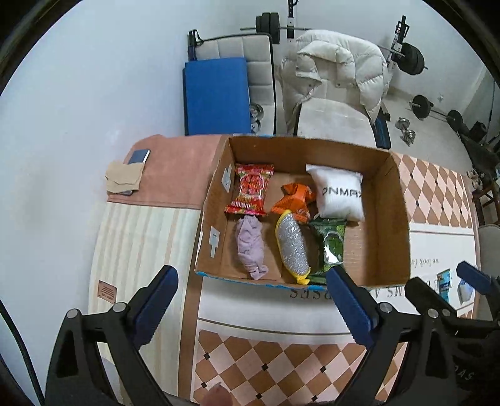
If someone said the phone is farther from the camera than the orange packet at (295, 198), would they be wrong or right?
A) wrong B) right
B) right
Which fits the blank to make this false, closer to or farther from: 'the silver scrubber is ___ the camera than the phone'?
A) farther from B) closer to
A) farther from
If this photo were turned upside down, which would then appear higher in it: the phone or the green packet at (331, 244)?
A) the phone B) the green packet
B) the green packet
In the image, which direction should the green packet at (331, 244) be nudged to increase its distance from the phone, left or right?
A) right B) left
A) right
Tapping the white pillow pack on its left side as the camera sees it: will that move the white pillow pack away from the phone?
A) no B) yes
B) yes
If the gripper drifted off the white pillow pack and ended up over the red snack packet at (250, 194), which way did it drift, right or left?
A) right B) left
B) left
